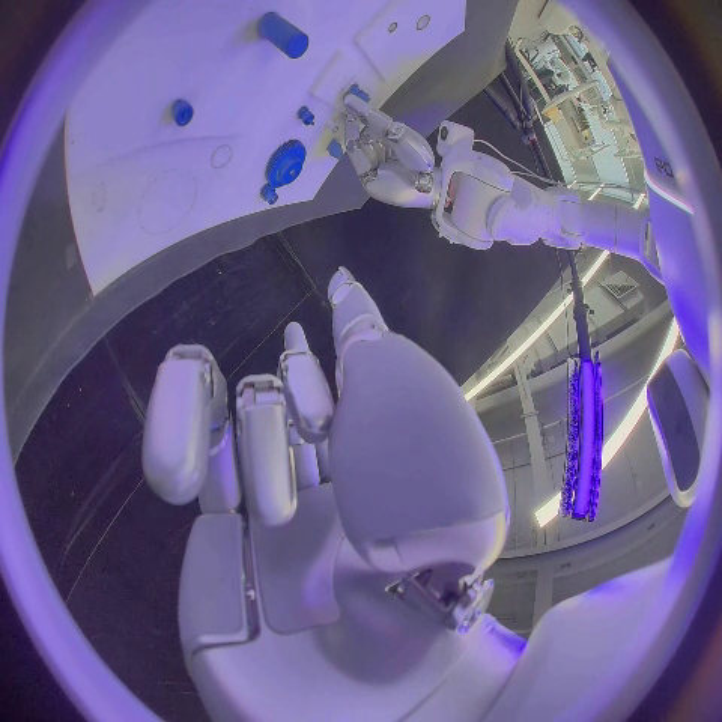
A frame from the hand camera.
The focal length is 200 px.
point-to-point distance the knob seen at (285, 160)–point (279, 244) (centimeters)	77
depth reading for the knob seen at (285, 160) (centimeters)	20
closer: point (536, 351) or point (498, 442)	point (498, 442)
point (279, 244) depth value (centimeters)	88
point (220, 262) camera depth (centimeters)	64
